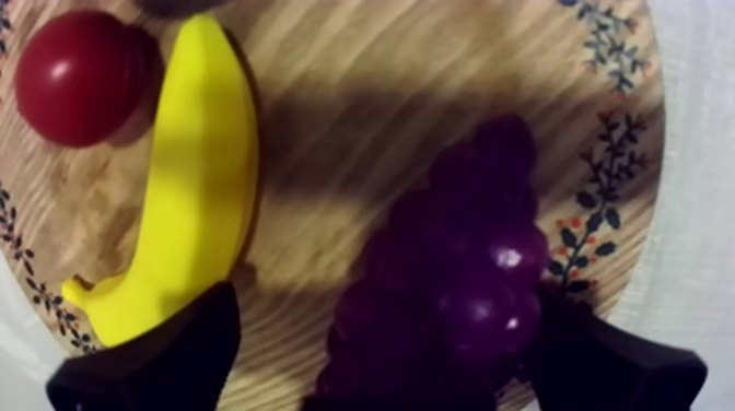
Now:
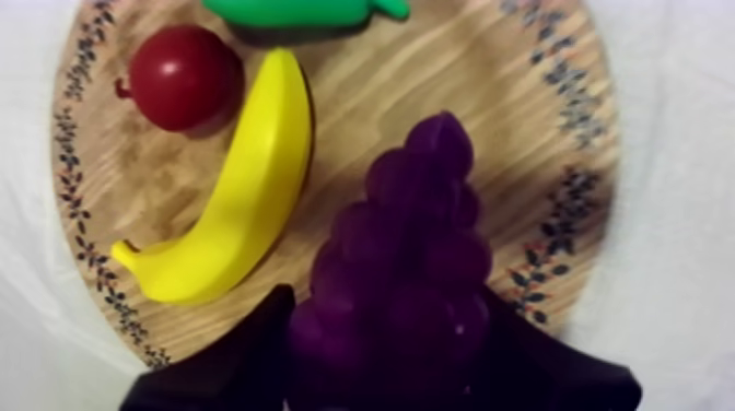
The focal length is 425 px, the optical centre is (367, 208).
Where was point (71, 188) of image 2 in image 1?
[9, 227]
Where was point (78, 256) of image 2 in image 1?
[33, 299]
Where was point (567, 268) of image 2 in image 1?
[612, 245]
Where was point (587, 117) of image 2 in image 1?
[620, 47]
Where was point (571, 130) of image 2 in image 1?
[601, 66]
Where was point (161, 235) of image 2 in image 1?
[109, 264]
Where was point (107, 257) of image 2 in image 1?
[61, 298]
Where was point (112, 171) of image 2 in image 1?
[44, 199]
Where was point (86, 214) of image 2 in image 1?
[30, 253]
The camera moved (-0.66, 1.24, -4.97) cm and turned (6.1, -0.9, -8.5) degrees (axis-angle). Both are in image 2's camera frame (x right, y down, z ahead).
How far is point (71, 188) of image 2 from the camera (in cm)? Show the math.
Match in image 1: (9, 227)
Lens distortion: too large to triangulate
Depth: about 22.8 cm
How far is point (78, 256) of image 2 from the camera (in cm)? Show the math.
Match in image 1: (33, 299)
Lens distortion: too large to triangulate
Depth: about 23.6 cm
